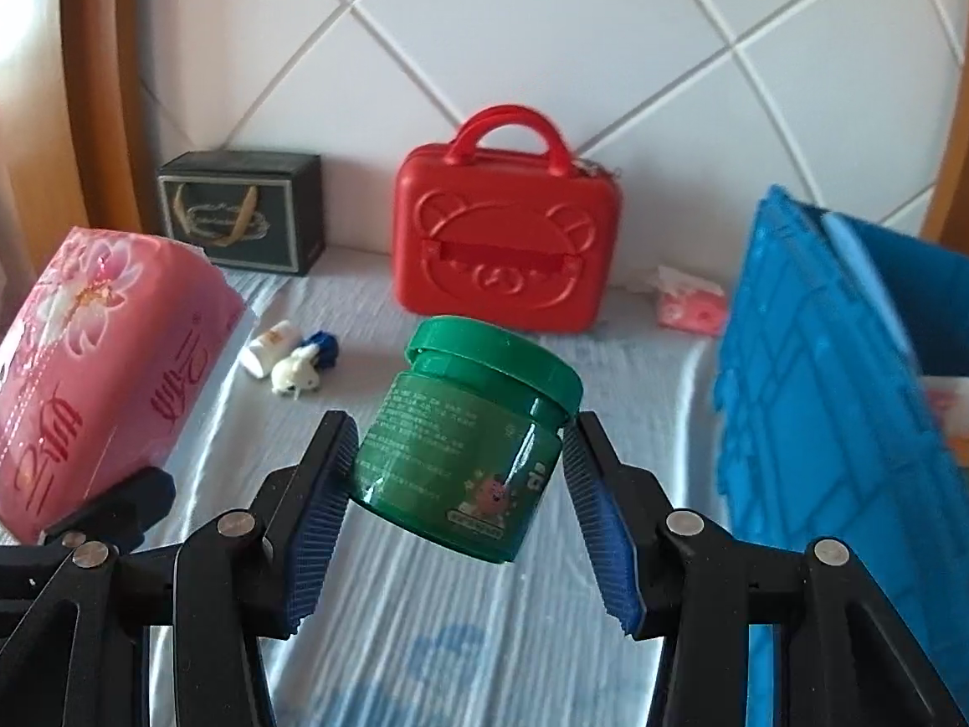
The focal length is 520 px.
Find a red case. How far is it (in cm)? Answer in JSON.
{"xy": [505, 253], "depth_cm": 66.0}
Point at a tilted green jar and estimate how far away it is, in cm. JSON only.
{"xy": [468, 441], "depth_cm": 9.3}
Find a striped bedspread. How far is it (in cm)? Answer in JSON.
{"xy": [472, 621], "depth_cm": 36.9}
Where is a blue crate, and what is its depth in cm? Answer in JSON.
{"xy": [832, 445], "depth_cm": 22.5}
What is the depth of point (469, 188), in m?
0.63
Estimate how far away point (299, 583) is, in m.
0.07
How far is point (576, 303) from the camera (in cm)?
68.4
